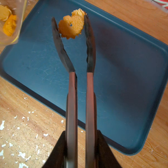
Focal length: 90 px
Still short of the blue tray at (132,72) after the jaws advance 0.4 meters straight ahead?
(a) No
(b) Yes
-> a
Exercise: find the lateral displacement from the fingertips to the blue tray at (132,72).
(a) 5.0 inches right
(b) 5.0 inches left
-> a
